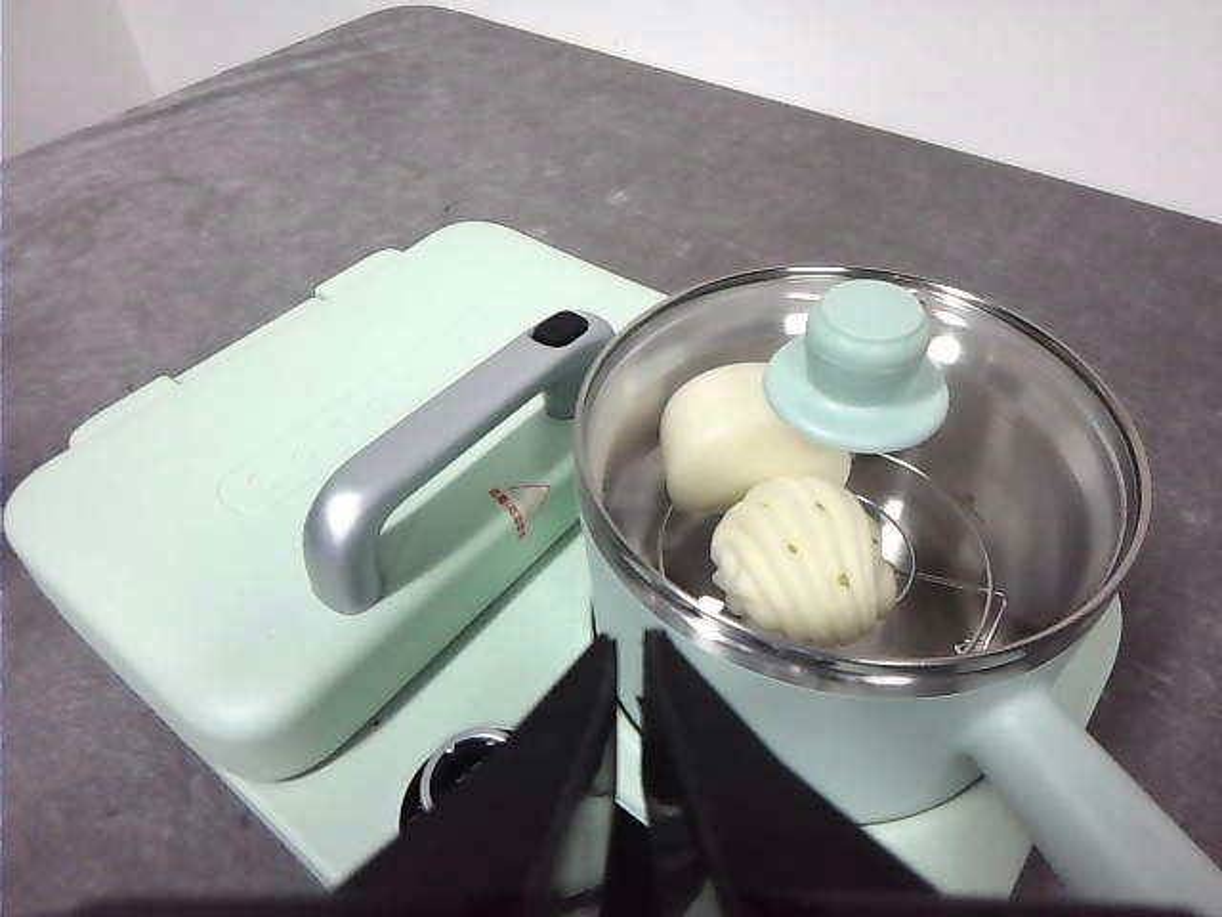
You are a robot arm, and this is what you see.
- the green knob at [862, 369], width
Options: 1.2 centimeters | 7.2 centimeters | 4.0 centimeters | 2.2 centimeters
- 4.0 centimeters
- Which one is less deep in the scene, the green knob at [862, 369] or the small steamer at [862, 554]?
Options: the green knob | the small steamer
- the green knob
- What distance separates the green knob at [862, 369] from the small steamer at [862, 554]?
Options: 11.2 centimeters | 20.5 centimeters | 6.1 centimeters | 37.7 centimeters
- 6.1 centimeters
